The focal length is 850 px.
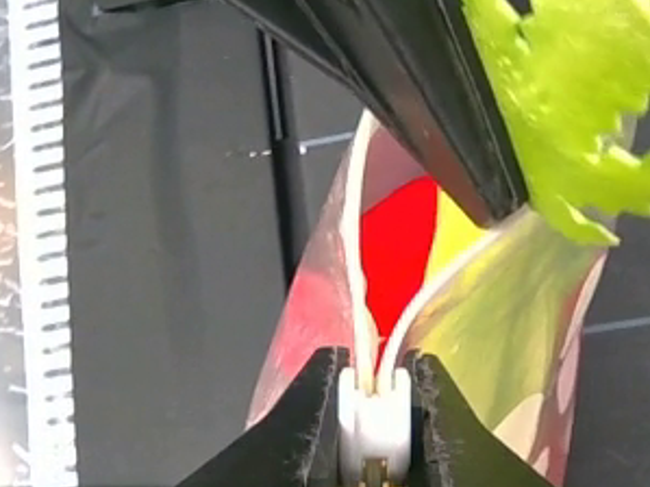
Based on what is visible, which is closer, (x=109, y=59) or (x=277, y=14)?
(x=277, y=14)

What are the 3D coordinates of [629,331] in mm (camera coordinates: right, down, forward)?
(126, 36, 342)

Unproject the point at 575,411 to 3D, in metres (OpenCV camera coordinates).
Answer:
(0.103, 0.069, 0.341)

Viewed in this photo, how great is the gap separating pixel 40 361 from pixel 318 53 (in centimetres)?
31.6

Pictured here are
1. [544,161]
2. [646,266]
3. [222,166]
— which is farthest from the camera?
[222,166]

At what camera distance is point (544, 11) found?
0.293ft

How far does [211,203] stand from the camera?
15.56 inches

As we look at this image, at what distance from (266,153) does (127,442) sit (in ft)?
0.470

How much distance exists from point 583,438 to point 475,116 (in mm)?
268

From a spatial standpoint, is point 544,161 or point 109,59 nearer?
point 544,161

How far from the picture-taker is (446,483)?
0.083m

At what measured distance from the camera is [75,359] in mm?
396

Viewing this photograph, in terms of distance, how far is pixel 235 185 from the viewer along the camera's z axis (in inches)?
15.52

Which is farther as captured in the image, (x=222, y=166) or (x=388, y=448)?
(x=222, y=166)

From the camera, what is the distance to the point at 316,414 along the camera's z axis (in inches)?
4.18

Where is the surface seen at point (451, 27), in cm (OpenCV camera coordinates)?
(1.4, -2.4, 9.6)

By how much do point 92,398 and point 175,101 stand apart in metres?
0.143

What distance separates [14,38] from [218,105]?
0.118 meters

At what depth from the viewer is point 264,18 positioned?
124 millimetres

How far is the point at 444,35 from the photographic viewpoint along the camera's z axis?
9.7cm

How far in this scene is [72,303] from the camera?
1.319ft

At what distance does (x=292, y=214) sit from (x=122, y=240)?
81mm

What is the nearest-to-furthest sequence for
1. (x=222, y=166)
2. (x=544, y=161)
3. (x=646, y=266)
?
1. (x=544, y=161)
2. (x=646, y=266)
3. (x=222, y=166)
